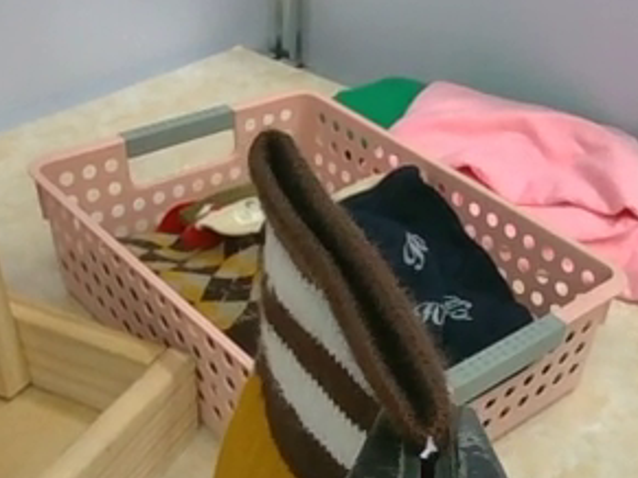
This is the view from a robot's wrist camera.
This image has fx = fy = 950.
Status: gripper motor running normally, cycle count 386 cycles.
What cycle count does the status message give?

386 cycles

camera to the spot at pixel (x=327, y=110) distance pls

Approximately 66.6 cm.

what's the gap in depth from the spot at pixel (x=551, y=185) to the spot at pixel (x=279, y=64)

Approximately 26.2 cm.

distance the spot at pixel (x=279, y=64) and the striped-cuff sock at (x=332, y=319)

Approximately 81.7 cm.

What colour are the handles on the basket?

The basket's handles are grey.

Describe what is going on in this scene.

A gripper at the bottom of the picture is holding a striped knitted item, likely a sock, in front of a plastic basket with holes in its sides. The basket holds other pieces of fabric, including a patterned one and a dark one with pale lettering. More cloth lies behind the basket, and part of a wooden frame or box is at the lower left.

What's the depth of the striped-cuff sock at (x=332, y=319) in this frame?

Approximately 14.3 cm.

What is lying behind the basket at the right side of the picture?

A piece of pink fabric

